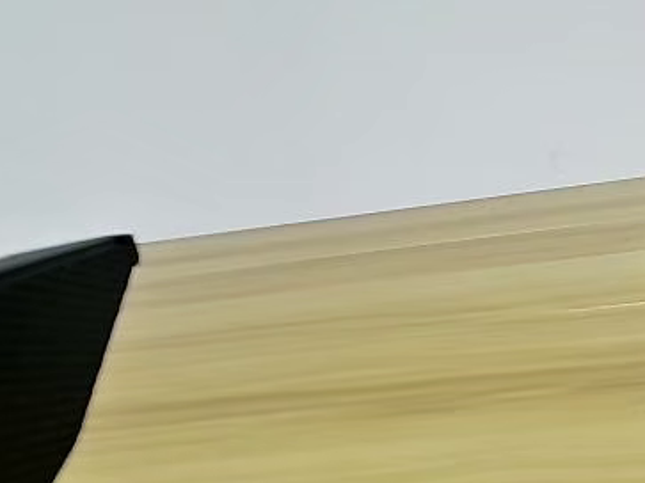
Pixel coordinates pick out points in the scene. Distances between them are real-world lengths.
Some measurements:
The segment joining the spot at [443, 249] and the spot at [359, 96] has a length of 20.3 cm.
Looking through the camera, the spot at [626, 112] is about 56.0 cm away.
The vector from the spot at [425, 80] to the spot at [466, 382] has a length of 37.3 cm.
